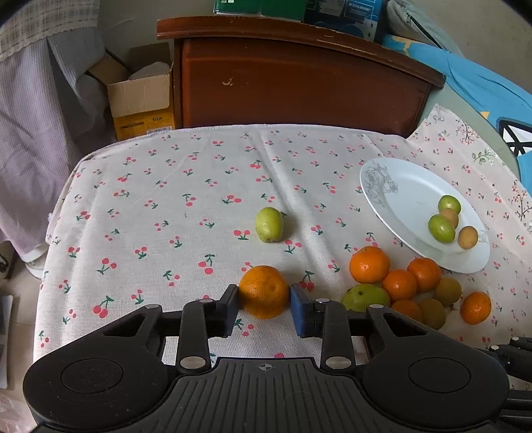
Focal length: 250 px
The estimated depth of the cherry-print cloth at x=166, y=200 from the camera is 23 cm.
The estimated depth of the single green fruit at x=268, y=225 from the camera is 20 cm.
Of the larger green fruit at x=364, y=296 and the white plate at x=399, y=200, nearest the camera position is the larger green fruit.
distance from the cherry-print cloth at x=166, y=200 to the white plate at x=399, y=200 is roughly 27 cm
